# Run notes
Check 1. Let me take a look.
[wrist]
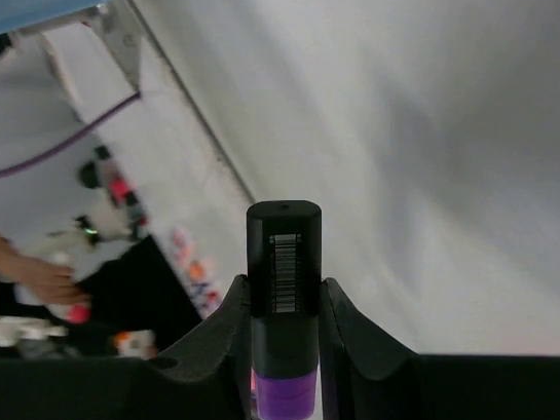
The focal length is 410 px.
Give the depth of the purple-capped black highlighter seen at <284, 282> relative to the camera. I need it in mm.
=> 132
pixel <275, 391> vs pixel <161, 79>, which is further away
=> pixel <161, 79>
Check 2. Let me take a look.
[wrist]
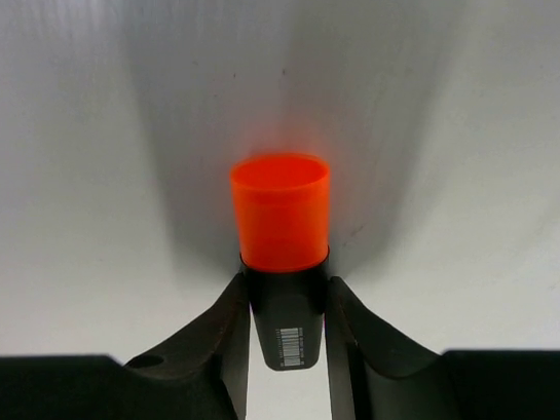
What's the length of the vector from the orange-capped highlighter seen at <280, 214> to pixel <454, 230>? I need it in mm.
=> 62
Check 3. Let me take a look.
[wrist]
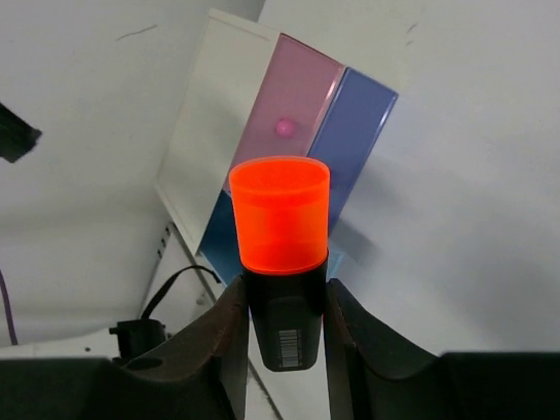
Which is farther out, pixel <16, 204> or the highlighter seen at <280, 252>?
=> pixel <16, 204>
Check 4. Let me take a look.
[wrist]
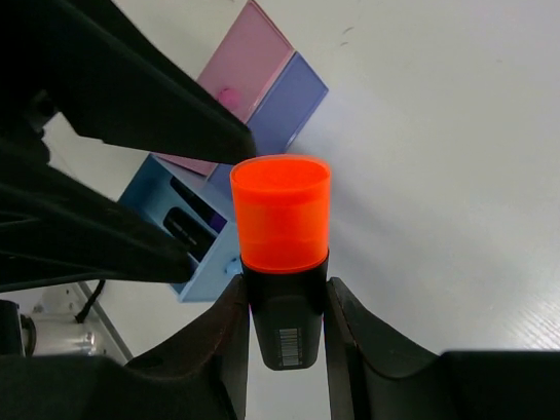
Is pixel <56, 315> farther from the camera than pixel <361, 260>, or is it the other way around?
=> pixel <56, 315>
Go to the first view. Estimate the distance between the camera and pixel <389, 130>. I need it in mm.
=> 177
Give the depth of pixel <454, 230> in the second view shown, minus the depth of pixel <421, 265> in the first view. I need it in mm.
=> -74
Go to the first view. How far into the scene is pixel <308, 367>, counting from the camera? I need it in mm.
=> 152
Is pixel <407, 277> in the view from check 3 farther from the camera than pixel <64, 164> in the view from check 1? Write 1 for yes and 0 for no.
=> 0
